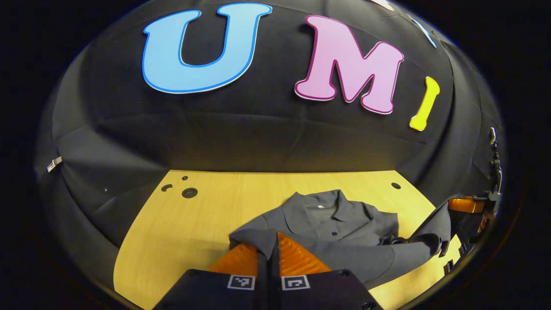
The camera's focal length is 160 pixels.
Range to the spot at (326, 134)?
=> 473 mm
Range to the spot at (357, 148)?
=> 529 mm
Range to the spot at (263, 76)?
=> 339 mm
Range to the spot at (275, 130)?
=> 443 mm
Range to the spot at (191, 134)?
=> 409 mm
